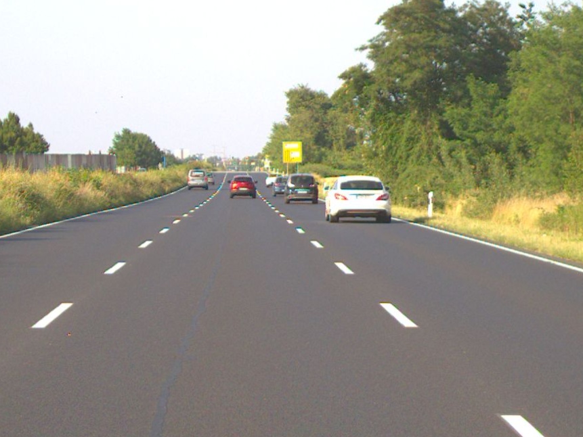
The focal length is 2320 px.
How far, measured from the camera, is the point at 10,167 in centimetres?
6685

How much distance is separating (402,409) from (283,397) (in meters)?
1.08

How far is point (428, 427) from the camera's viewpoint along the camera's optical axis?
13861 millimetres

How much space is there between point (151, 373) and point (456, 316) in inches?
292

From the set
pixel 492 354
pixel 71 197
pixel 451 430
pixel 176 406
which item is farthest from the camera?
pixel 71 197

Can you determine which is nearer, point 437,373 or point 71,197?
point 437,373

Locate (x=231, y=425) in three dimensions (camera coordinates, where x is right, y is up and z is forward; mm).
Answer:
(-354, -1220, 13801)

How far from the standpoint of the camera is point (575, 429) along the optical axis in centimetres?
1373

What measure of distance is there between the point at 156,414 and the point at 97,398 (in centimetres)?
89

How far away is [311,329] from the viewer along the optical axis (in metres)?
21.8

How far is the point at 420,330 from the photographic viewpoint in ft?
71.7

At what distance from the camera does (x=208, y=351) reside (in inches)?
756

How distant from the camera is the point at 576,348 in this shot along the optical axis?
19725 mm

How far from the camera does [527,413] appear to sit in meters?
14.6

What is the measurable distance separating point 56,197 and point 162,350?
52914 millimetres

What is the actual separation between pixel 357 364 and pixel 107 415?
4043 mm

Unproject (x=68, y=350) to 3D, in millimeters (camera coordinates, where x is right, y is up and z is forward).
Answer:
(-1861, -1092, 19298)

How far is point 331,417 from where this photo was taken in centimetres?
1431

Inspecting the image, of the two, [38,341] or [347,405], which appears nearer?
[347,405]

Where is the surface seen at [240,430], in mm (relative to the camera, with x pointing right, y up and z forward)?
(-301, -1230, 13531)

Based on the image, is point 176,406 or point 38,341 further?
point 38,341

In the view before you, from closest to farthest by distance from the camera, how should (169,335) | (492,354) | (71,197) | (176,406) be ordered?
(176,406) < (492,354) < (169,335) < (71,197)

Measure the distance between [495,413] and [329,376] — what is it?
2.36 m
